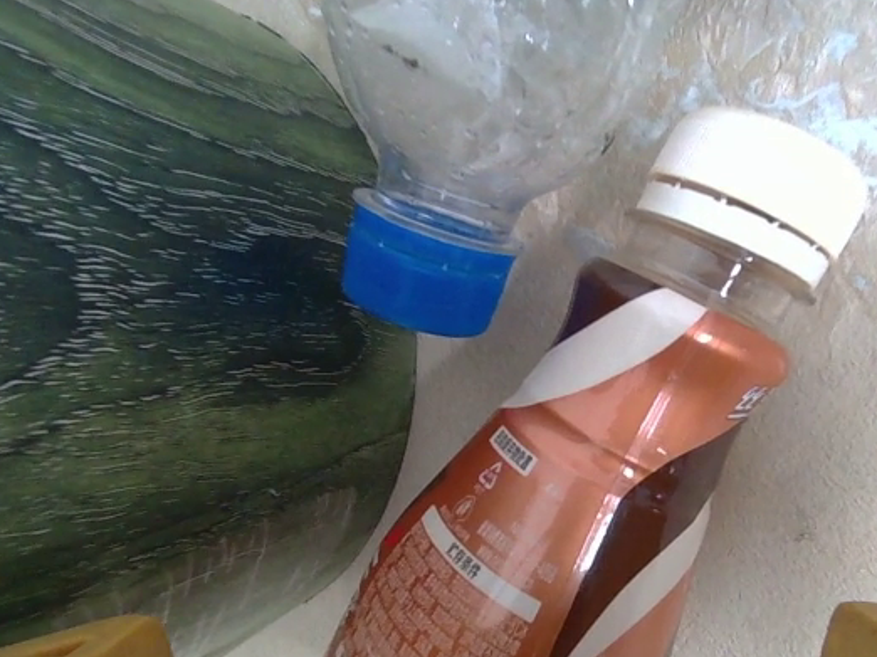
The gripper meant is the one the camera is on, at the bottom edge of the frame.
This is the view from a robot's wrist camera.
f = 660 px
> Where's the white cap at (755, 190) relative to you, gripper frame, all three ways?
Right 37 millimetres / up 58 millimetres / forward 27 millimetres.
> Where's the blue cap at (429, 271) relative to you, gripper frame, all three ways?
Left 11 millimetres / up 43 millimetres / forward 39 millimetres.
